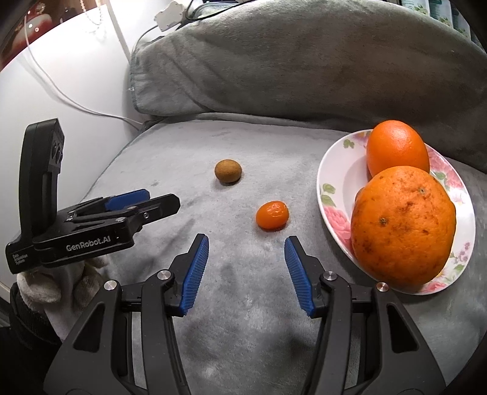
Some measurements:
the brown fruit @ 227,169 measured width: 1 inch.
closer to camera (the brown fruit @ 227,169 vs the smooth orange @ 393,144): The smooth orange.
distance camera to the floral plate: 6 inches.
